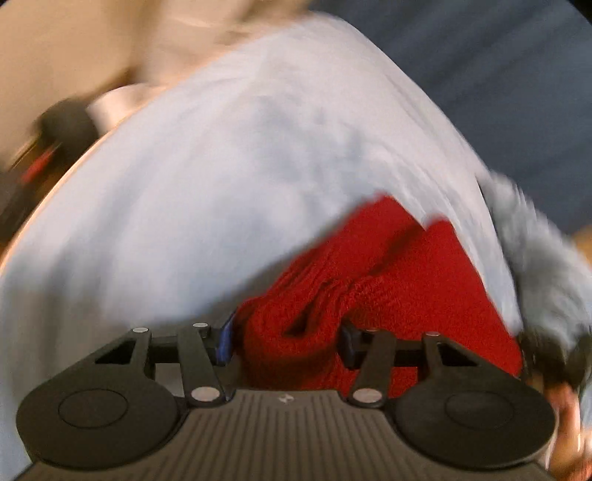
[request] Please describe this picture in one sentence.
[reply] A black gripper is holding or pressing against a bunched-up red cloth on a pale blue, fabric-covered surface, with a blurry background behind it.
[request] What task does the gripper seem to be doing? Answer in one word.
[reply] Folding
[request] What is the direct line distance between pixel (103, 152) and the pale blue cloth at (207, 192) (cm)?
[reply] The direct distance between pixel (103, 152) and the pale blue cloth at (207, 192) works out to 9.4 centimetres.
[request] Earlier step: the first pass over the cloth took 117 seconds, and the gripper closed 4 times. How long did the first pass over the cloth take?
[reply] 117 seconds
